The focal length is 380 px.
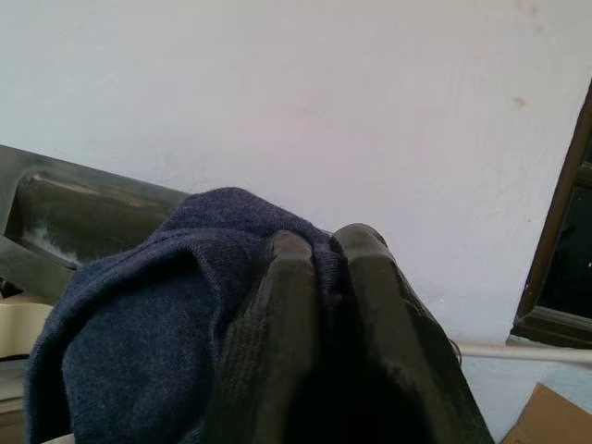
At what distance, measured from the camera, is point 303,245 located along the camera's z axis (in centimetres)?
8.7

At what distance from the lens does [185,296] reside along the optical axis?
0.289 feet

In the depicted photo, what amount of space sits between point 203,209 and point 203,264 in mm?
37

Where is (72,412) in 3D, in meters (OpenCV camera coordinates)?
(-0.048, 0.041, 0.080)

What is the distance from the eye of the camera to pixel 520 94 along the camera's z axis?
53.4 centimetres

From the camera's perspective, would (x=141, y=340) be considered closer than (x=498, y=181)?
Yes

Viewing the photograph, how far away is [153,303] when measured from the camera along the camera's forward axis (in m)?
0.089

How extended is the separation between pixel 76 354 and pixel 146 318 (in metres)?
0.017

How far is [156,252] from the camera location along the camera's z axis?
9.1cm

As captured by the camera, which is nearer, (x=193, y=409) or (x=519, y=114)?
(x=193, y=409)

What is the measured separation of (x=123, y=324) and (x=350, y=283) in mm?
54

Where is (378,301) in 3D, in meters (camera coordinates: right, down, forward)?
(0.014, 0.014, 0.065)

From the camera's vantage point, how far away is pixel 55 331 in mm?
88

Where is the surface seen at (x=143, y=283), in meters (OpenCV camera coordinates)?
(-0.038, 0.016, 0.092)

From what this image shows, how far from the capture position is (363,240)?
0.284 feet

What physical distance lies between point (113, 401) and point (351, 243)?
61mm

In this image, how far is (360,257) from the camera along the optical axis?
0.254ft

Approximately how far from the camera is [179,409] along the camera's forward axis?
0.075m

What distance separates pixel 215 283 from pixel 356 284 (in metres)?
0.030
